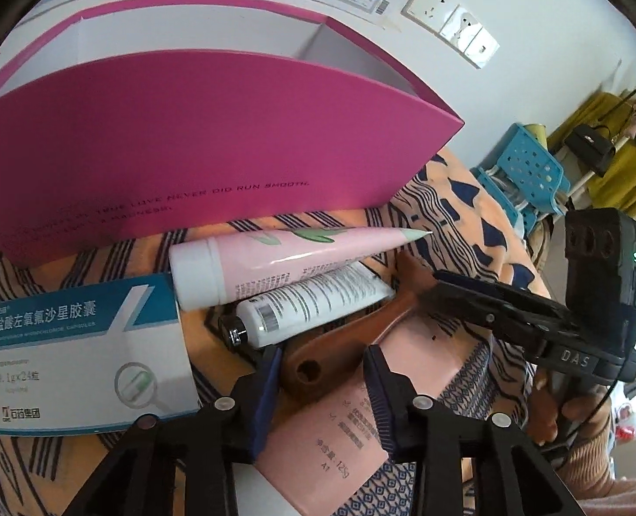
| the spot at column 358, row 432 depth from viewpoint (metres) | 0.093 |
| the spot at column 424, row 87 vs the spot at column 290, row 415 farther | spot at column 424, row 87 |
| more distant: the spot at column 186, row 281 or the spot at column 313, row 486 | spot at column 186, row 281 |
